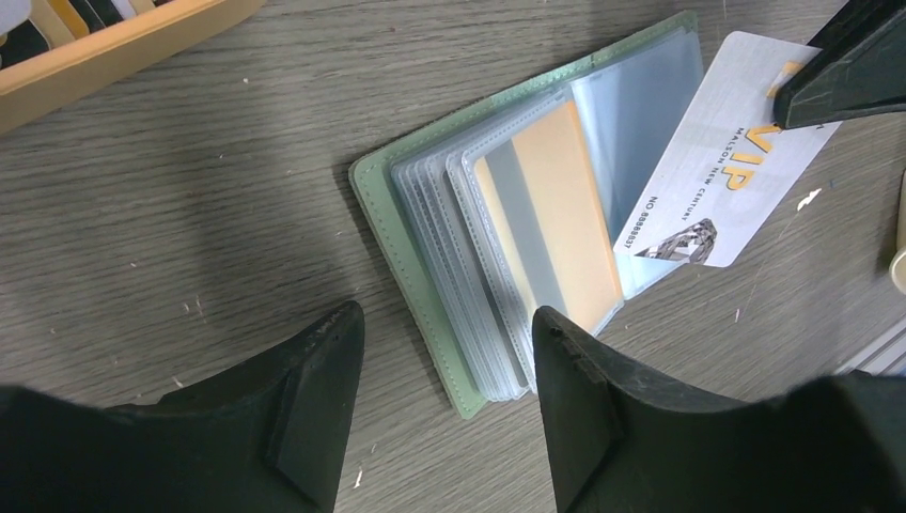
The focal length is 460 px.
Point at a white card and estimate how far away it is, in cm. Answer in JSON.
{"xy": [731, 166], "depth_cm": 16.2}
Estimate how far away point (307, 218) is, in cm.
13.7
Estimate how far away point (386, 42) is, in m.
0.138
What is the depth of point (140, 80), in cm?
11.1
